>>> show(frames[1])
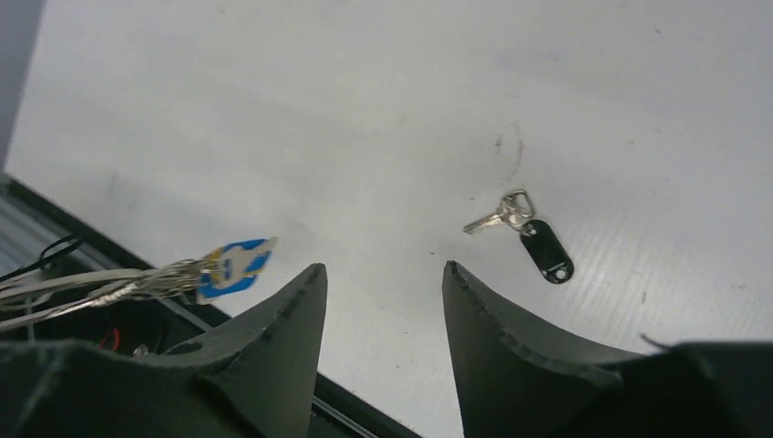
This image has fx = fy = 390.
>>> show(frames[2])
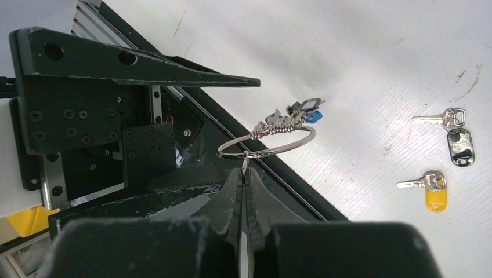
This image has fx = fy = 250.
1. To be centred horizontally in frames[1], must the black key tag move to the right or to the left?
left
